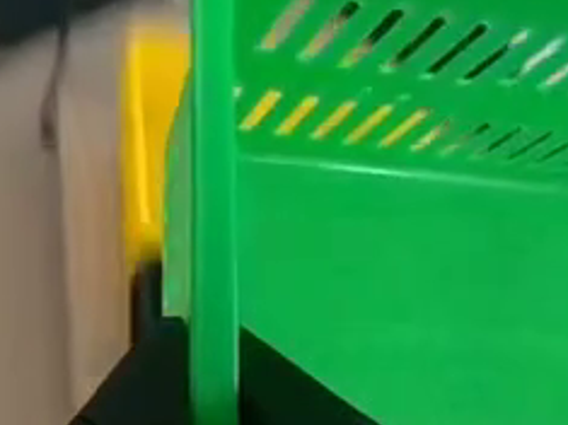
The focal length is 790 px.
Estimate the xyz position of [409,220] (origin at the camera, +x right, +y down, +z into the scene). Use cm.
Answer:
(2.9, 0.2, 19.7)

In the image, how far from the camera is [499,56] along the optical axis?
0.161 meters

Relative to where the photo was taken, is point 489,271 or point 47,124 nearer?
point 489,271

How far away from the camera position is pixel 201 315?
8.8cm

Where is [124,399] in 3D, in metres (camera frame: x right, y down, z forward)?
(-0.016, 0.019, 0.076)

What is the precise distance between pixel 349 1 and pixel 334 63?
1.8 cm

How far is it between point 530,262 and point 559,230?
0.014 metres

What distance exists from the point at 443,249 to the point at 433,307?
0.049 feet

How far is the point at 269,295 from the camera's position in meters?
0.175

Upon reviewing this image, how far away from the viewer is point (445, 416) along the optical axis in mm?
187

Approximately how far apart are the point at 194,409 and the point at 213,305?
0.012 metres

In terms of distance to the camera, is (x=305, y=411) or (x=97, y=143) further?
(x=97, y=143)

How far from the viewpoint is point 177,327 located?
0.324ft

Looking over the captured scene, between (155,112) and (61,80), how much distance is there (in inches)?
6.11

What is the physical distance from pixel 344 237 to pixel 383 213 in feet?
0.042

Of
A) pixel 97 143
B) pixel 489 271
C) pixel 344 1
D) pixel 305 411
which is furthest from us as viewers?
pixel 97 143

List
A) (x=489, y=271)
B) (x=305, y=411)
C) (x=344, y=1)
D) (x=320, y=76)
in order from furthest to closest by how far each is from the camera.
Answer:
(x=489, y=271) > (x=320, y=76) > (x=344, y=1) > (x=305, y=411)

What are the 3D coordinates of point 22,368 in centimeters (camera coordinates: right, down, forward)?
(-13.3, 8.0, 38.3)

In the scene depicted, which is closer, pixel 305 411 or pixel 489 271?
pixel 305 411

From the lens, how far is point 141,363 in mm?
87

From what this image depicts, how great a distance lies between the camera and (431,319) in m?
0.192

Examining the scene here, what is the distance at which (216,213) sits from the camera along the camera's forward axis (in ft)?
0.307

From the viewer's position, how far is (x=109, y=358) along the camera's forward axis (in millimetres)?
362
